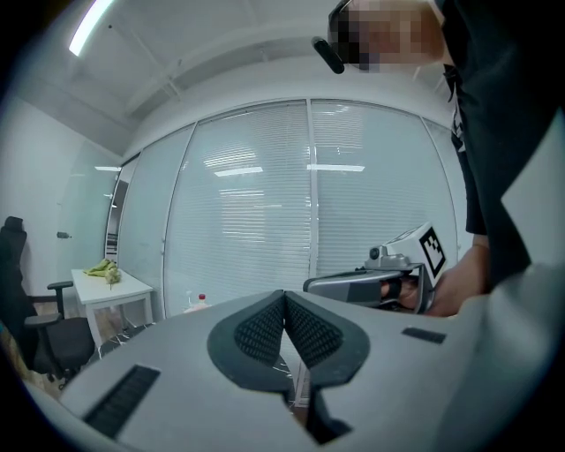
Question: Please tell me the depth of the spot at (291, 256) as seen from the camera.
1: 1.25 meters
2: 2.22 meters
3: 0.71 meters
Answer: 3

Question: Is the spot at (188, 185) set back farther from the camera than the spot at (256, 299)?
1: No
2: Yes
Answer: 2

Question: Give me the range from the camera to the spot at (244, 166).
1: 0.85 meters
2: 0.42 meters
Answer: 1

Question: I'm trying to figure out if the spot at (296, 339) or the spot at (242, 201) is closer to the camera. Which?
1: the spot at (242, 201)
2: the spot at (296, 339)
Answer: 2

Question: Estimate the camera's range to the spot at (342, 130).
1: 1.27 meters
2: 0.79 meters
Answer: 2

